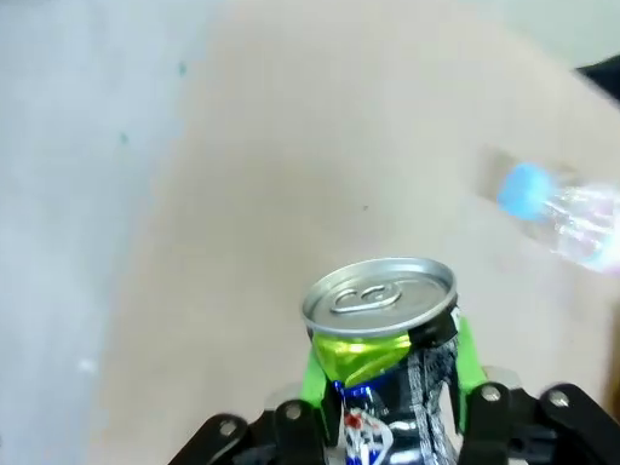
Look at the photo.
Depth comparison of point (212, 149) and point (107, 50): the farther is point (107, 50).
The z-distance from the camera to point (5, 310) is 90 cm.
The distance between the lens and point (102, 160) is 93 cm.
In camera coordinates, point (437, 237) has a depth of 28 cm.
